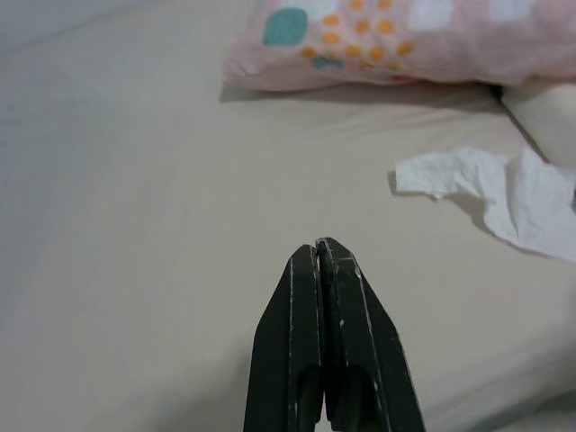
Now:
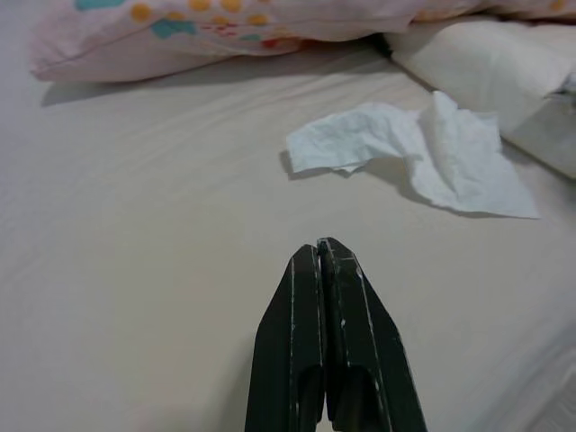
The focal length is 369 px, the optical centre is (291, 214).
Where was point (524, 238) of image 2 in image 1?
[564, 278]
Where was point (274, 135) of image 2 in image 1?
[385, 156]
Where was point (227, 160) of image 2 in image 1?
[347, 170]
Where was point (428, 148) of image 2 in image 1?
[505, 193]
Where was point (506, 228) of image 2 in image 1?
[551, 268]
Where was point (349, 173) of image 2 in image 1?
[437, 199]
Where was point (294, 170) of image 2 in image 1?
[397, 189]
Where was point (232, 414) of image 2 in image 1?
hidden
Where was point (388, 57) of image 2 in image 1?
[498, 98]
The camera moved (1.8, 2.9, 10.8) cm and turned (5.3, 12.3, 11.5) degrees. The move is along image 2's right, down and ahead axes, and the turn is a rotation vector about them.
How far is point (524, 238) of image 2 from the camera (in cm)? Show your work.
Match in image 1: (564, 278)
Lens distortion: small
With the camera's turn undone = (564, 278) rotated by (-5.3, -12.3, -11.5) degrees = (469, 261)
Disparity in x = 469 - 524 = -55 px
Pixels from centre = 469 - 291 = 178 px
Depth = (focal length * move right - pixels from centre * move ahead) / disparity = (369 * 1.8 - 178 * 10.8) / (-55) = (664.2 - 1922.4) / (-55) = -1258.2 / (-55) = 22.9 cm
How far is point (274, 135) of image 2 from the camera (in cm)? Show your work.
Match in image 1: (385, 156)
Lens distortion: small
With the camera's turn undone = (385, 156) rotated by (-5.3, -12.3, -11.5) degrees = (294, 183)
Disparity in y = 183 - 135 = 48 px
Pixels from centre = 183 - 214 = -31 px
Depth = (focal length * move down - pixels from centre * move ahead) / disparity = (369 * 2.9 - (-31) * 10.8) / 48 = (1070.1 - (-334.8)) / 48 = 1404.9 / 48 = 29.3 cm
